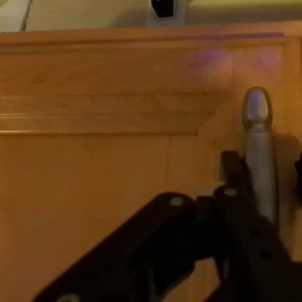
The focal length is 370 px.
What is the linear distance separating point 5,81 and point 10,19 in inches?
23.02

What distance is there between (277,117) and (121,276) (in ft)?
0.395

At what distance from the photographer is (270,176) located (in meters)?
0.154

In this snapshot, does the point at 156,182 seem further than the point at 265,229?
Yes

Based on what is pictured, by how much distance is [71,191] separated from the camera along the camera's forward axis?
0.213 metres

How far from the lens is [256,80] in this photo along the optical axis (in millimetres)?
190

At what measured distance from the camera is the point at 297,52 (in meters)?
0.191

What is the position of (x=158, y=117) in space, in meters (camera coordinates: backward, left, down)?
(-0.208, -0.004, -0.019)

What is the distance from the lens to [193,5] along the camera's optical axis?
2.147 ft

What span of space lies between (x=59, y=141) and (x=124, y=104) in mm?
48

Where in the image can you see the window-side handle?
(260,164)

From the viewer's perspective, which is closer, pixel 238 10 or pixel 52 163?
pixel 52 163

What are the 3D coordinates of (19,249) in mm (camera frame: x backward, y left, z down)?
(-208, 68, 52)

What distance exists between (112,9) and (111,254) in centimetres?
66.7

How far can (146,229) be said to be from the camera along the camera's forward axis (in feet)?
0.348

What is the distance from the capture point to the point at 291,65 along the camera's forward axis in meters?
0.188

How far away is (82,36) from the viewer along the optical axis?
23.4cm

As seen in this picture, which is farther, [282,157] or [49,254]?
[49,254]
